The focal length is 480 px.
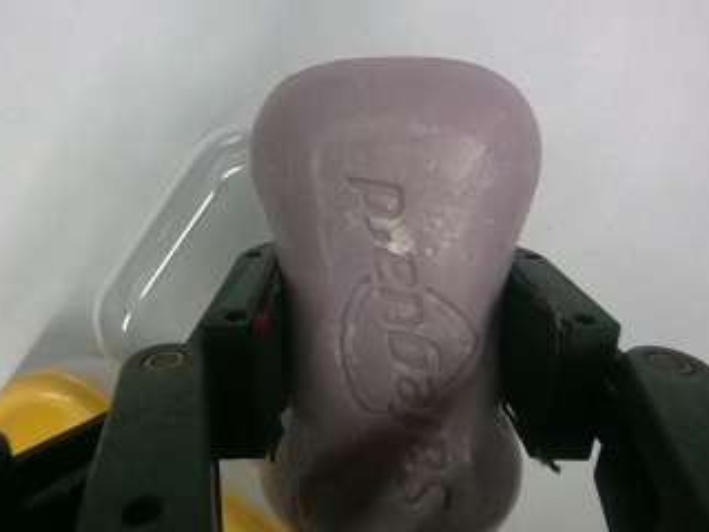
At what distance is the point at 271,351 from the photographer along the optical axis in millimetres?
80

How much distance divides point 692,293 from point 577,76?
0.083m

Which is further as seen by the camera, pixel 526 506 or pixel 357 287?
pixel 526 506

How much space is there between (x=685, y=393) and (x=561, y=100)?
4.84 inches

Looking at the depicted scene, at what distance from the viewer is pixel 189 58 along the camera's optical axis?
0.537 feet

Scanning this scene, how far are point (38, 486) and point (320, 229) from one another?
0.053 m

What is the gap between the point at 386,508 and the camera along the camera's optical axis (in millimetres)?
81

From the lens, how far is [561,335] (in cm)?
7.2

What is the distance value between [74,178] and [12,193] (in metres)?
0.025

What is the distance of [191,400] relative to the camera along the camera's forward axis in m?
0.062

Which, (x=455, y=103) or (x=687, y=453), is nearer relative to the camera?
(x=687, y=453)

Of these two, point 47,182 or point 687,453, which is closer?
point 687,453

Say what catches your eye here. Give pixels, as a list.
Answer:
- clear plastic box (169, 249)

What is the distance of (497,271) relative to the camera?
8.4 centimetres

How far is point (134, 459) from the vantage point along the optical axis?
2.06 inches

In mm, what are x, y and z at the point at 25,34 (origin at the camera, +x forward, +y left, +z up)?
(165, 116, 82)

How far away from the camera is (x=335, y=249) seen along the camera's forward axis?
0.262 ft

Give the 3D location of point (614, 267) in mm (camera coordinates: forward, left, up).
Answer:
(165, -89, 0)
